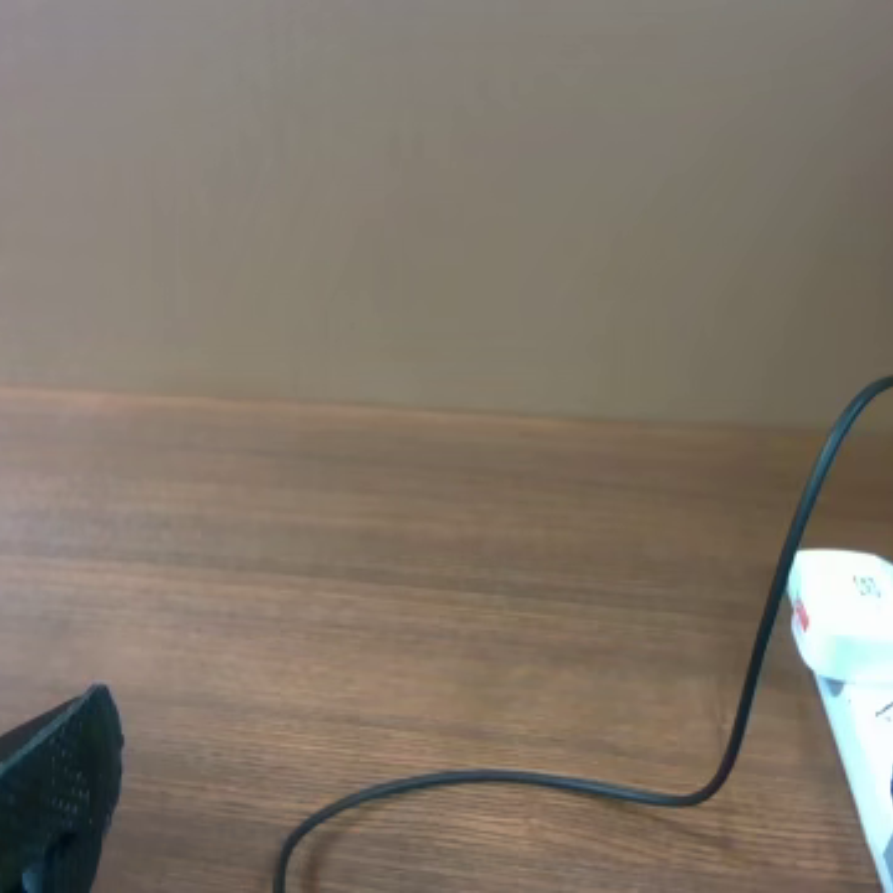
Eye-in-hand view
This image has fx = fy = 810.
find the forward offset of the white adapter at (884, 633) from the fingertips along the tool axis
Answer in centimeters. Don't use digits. twenty centimetres
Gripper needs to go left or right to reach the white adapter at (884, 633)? right
